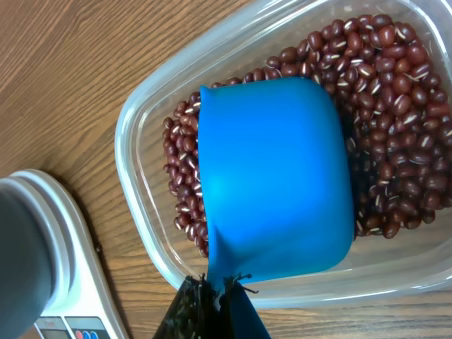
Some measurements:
If the jaws kept going straight ahead, would they pass within 15 millimetres of the blue scoop at pixel [274, 160]? Format: JSON
=> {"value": false}
Which direction along the image's vertical axis must the gripper shift to point at the scale at pixel [78, 324]? Format: JSON
=> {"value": "down"}
Is the bowl at pixel [418, 263] inside 50 millimetres of the manipulator's finger tips? Format: JSON
=> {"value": false}
Does the scale at pixel [78, 324] appear on the right-hand side relative to the gripper? Format: JSON
=> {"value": false}
